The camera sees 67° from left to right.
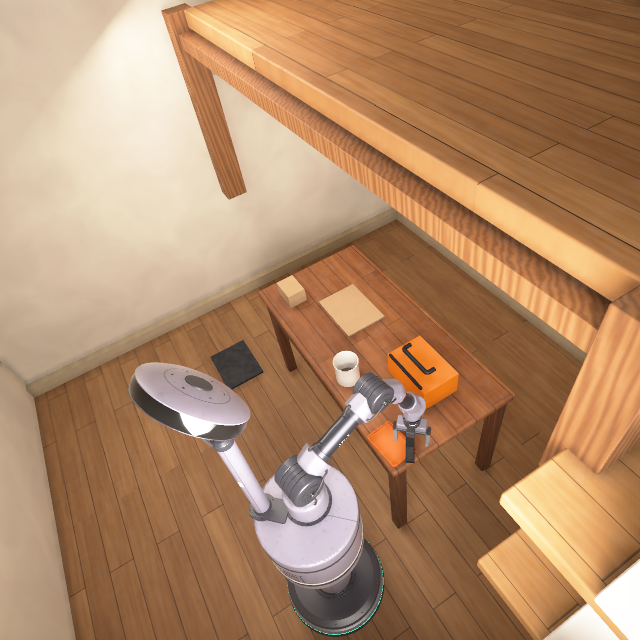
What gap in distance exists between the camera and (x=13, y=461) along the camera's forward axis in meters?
2.612

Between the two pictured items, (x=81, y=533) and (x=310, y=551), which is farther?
(x=81, y=533)

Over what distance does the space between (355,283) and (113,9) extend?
1795 mm

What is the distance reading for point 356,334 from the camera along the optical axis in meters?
2.392

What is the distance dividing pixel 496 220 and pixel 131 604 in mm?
2487

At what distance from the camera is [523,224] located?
0.971m

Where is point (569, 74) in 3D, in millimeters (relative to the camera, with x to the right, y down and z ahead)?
(683, -672, 1310)

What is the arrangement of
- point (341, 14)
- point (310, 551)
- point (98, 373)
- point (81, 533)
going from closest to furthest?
point (310, 551)
point (341, 14)
point (81, 533)
point (98, 373)

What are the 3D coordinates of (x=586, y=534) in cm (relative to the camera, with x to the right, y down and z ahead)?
(52.4, 42.1, 94.0)

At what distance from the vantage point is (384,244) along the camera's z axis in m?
3.928

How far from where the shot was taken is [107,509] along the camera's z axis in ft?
8.950

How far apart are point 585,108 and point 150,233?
2617 millimetres

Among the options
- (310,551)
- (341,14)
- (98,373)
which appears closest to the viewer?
(310,551)

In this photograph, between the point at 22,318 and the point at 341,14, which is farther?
the point at 22,318

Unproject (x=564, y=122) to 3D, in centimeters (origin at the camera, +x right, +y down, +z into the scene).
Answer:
(58.8, -47.5, 115.1)

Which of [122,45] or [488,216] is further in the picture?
[122,45]

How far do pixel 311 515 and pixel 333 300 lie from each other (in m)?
1.295

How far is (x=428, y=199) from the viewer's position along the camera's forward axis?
1.172 m

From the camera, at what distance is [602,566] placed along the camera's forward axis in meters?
0.901

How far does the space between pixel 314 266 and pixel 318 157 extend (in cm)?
106.4

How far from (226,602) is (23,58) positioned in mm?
2770

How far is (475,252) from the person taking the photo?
1055 millimetres

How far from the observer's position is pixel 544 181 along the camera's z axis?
1.008 meters
